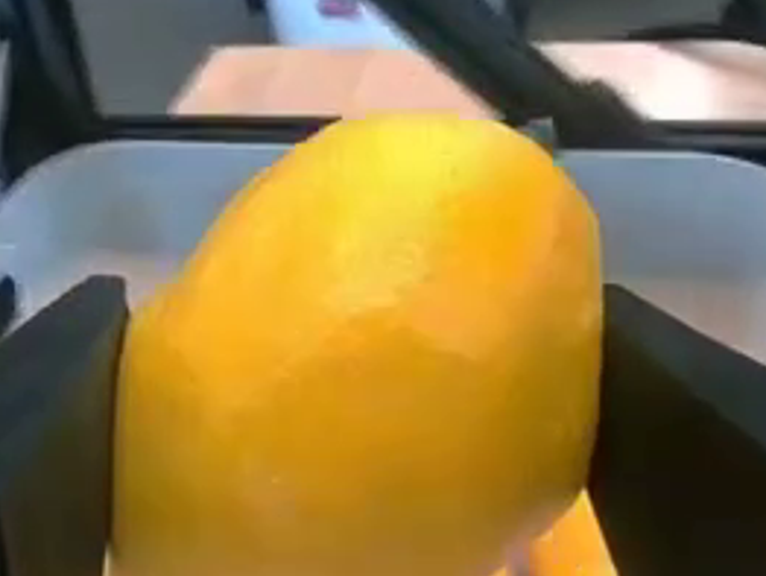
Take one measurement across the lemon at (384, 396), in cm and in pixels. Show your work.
Physical span ≈ 4.7 cm
Edge pixels: (121, 386), (594, 405)
Apparent span = √((594 − 121)² + (405 − 386)²) = 473 px
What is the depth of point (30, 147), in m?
0.329
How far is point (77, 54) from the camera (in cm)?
32.9
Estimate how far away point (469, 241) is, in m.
0.090
